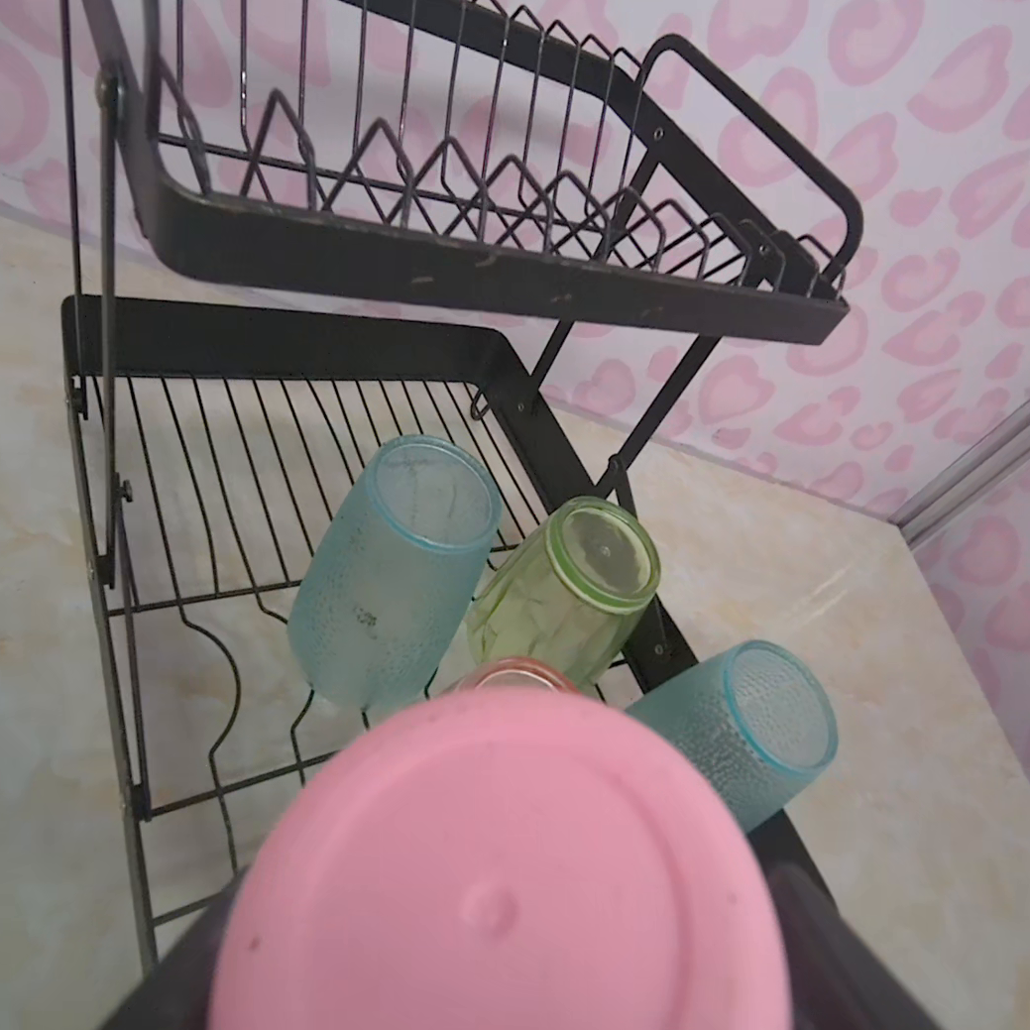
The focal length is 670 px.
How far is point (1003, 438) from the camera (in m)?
0.679
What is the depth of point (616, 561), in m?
0.331
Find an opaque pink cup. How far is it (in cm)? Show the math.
Position in the image: (502, 946)
Endpoints: (234, 905), (770, 905)
Size in pixels = 770 - 234 = 536 px
True size ≈ 5.6 cm
Distance = focal length * true size / size in pixels = 670 * 5.6 / 536 = 7.0 cm
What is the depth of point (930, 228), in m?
0.535
